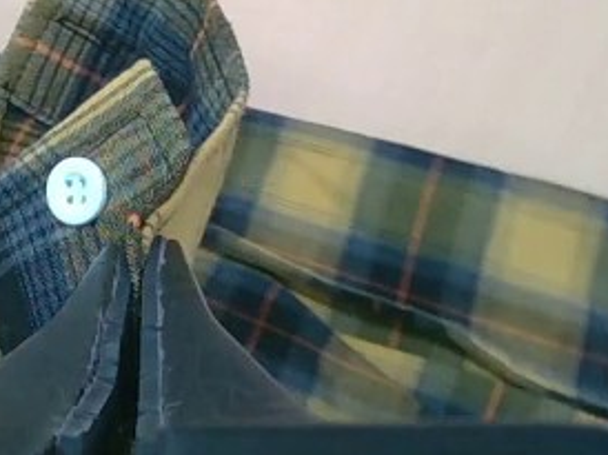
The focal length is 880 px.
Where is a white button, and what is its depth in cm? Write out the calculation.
Pixel: (74, 183)
Edges: (76, 158), (76, 225)
Apparent size = 225 - 158 = 67 px
Actual size ~ 1.3 cm
Depth = focal length * actual size / apparent size = 880 * 1.3 / 67 = 17.1 cm
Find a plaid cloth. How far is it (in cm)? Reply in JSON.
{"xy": [409, 285], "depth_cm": 49.2}
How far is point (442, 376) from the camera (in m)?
0.459
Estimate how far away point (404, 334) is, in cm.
47.9
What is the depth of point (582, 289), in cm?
47.2
